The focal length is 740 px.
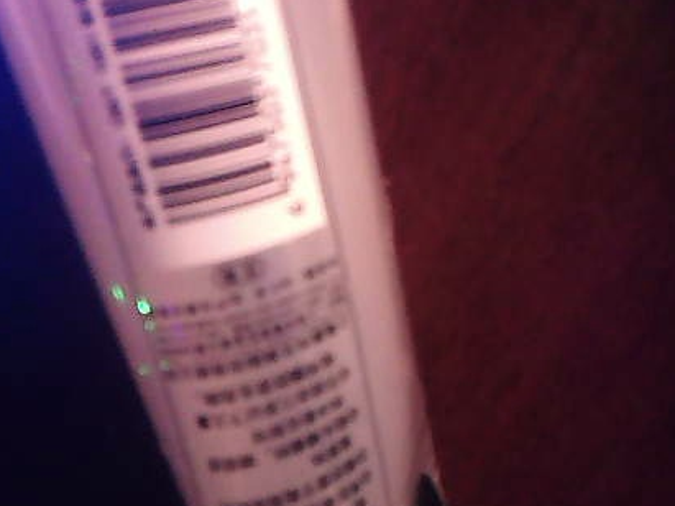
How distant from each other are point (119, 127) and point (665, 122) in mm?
93

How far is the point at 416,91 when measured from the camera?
0.118 metres

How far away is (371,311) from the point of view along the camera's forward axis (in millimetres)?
84

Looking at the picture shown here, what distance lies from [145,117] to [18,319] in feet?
0.207

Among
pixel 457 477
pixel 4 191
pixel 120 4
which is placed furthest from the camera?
pixel 457 477

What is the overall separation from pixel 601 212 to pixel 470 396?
0.040 metres

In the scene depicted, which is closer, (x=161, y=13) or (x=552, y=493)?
(x=161, y=13)

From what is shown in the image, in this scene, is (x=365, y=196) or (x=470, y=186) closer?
(x=365, y=196)

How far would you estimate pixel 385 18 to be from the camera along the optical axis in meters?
0.114

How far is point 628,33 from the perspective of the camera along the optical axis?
11.7 cm

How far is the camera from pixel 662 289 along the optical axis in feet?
0.435

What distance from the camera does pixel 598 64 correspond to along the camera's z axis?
119 millimetres

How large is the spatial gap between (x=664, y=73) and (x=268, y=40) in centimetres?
7.9

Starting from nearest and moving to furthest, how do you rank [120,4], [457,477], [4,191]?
[120,4]
[4,191]
[457,477]

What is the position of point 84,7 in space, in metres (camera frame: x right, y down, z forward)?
(-0.022, -0.022, 0.067)

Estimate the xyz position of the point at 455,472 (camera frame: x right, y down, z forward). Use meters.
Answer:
(0.022, 0.040, 0.140)

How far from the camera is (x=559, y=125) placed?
0.399ft

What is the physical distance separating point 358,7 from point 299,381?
0.203ft

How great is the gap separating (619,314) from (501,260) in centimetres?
2.5

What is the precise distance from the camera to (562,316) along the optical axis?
0.133 meters

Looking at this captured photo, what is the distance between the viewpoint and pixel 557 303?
132mm

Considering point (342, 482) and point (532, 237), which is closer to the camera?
point (342, 482)

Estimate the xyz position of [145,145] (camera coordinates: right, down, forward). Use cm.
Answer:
(-1.8, -1.0, 7.1)
